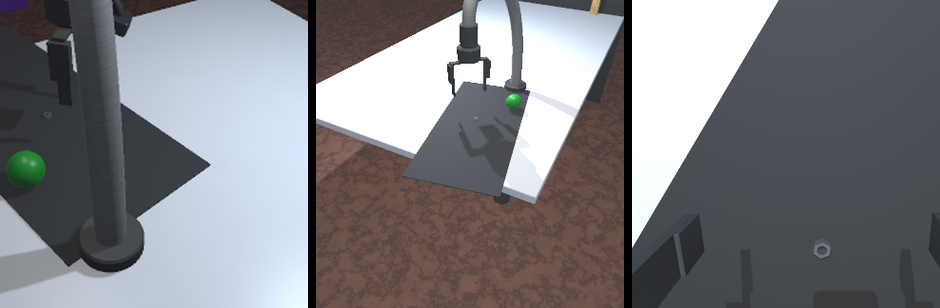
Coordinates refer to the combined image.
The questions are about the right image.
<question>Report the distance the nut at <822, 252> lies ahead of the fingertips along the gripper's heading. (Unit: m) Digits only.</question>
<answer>0.074</answer>
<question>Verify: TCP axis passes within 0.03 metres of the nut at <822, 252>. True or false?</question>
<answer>False.</answer>
